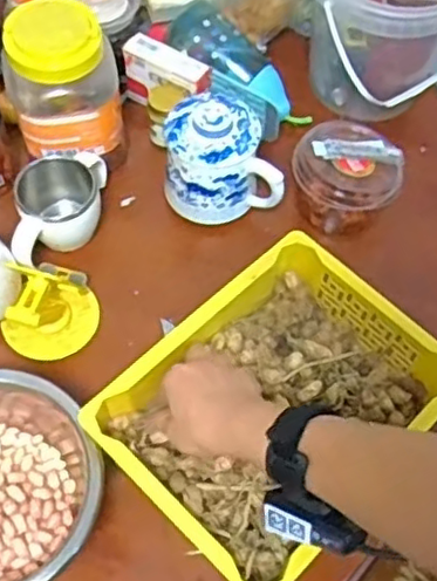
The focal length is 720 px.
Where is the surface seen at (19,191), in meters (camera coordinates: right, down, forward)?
(-0.202, -0.100, 0.736)

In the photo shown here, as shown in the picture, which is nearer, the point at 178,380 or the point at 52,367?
the point at 178,380

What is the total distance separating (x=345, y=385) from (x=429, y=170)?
30.6 cm

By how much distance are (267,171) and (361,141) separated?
11.8 centimetres

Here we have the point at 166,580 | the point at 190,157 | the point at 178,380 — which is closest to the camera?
the point at 178,380

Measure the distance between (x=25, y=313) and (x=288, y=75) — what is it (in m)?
0.511

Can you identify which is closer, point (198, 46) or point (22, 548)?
point (22, 548)

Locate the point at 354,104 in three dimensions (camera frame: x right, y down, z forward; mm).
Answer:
(166, -226, 873)

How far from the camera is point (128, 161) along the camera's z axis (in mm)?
851

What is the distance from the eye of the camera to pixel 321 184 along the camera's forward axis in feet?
2.521

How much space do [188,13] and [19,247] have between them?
13.58 inches

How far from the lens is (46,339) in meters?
0.732

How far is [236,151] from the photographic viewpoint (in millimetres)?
725

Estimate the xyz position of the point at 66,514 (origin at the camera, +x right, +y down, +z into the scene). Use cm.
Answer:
(-13.5, 19.8, 63.1)

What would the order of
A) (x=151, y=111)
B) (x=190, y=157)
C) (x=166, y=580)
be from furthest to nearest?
(x=151, y=111) → (x=190, y=157) → (x=166, y=580)

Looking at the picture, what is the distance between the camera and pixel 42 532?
619mm

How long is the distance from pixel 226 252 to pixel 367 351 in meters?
0.203

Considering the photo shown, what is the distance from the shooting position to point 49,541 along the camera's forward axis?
61.7 centimetres

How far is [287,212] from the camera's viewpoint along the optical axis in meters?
0.816

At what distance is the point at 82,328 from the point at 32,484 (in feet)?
0.559

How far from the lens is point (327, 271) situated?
67.5 centimetres

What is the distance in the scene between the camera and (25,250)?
730 mm
